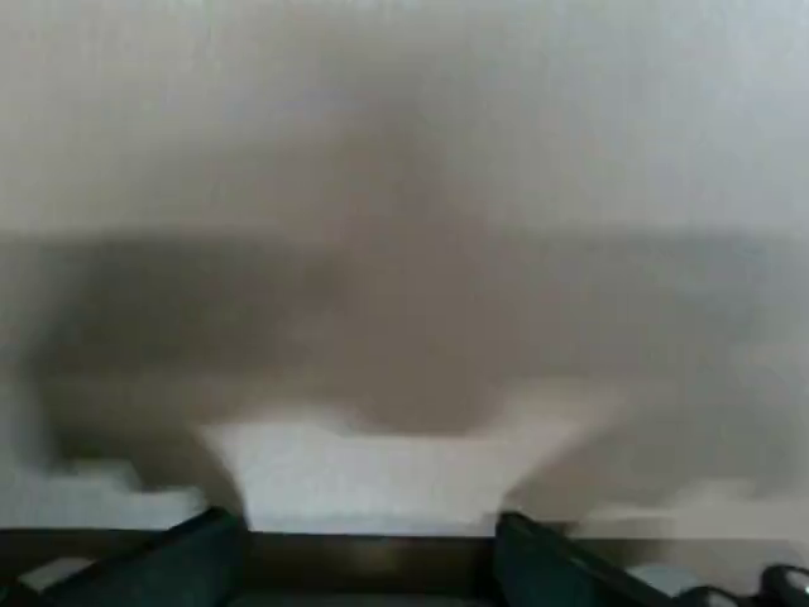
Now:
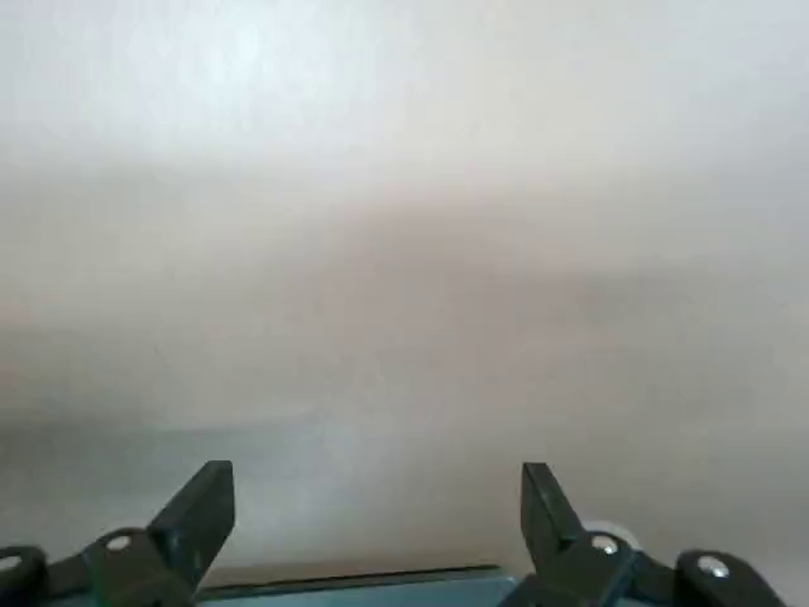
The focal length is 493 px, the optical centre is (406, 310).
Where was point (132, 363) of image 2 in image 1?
out of view
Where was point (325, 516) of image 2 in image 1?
out of view
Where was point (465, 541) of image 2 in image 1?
out of view
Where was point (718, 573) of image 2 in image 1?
on the gripper
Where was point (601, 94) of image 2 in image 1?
out of view
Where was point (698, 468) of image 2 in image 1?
out of view
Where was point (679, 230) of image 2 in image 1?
out of view
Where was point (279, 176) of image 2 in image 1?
out of view
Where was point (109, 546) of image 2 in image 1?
on the gripper
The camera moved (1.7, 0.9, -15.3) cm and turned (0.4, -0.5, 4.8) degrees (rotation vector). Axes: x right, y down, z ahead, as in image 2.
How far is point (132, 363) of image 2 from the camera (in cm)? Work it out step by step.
Match in image 1: out of view, so can't triangulate
Depth ≈ 25.9 cm
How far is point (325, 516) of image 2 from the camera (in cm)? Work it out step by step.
Match in image 1: out of view, so can't triangulate
Depth ≈ 29.0 cm
